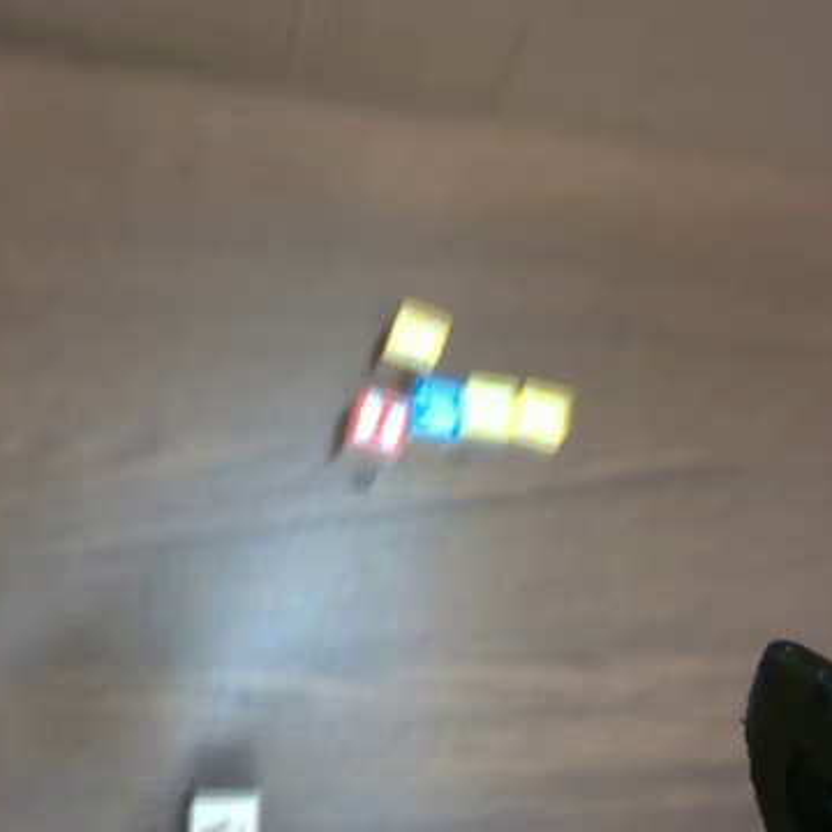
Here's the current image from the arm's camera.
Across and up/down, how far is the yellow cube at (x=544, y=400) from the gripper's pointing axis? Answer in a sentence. The sideways and vertical offset from the gripper's axis to the yellow cube at (x=544, y=400) is 11.4 cm right and 10.8 cm down.
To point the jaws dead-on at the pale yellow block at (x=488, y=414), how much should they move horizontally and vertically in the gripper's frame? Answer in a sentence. The sideways and vertical offset from the gripper's axis to the pale yellow block at (x=488, y=414) is 8.0 cm right and 11.1 cm down.
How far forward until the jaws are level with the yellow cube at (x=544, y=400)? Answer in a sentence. Along the gripper's pointing direction, the yellow cube at (x=544, y=400) lies ahead of the fingertips by 32.0 cm.
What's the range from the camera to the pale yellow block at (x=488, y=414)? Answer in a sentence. The depth of the pale yellow block at (x=488, y=414) is 42.0 cm.
